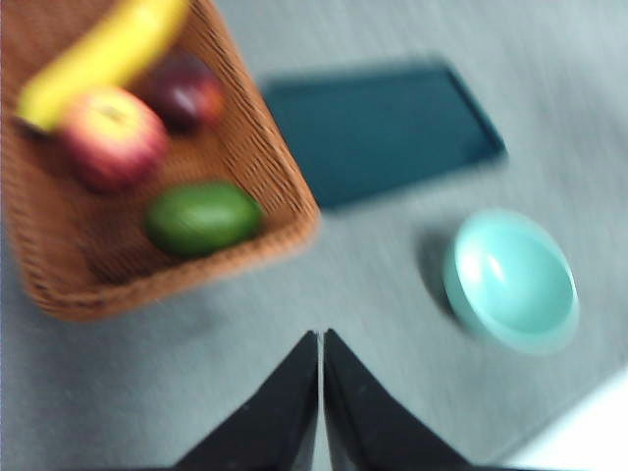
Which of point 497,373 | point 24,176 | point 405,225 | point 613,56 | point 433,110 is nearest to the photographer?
point 24,176

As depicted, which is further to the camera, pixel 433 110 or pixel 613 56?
pixel 613 56

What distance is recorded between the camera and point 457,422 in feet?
1.214

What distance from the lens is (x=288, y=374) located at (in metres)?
0.095

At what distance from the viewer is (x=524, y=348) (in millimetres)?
421

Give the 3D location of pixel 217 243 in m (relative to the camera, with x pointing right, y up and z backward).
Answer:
(-0.076, -0.006, -0.324)

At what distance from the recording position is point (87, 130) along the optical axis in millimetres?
310

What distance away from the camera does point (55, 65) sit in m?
0.399

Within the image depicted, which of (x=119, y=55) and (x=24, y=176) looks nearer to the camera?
(x=24, y=176)

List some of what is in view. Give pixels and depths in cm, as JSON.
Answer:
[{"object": "wicker basket", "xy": [281, 157], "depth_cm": 36.1}, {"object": "avocado", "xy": [202, 217], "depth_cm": 31.9}]

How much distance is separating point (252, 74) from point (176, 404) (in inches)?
13.12

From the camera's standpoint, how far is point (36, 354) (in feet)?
1.007

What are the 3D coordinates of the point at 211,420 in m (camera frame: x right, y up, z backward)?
(-0.078, -0.132, -0.319)

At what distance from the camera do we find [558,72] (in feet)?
2.155

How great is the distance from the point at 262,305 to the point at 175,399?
3.70 inches

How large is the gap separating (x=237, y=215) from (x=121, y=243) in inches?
3.89

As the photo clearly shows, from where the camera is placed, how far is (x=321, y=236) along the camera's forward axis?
410mm

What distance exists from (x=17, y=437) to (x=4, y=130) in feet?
0.669
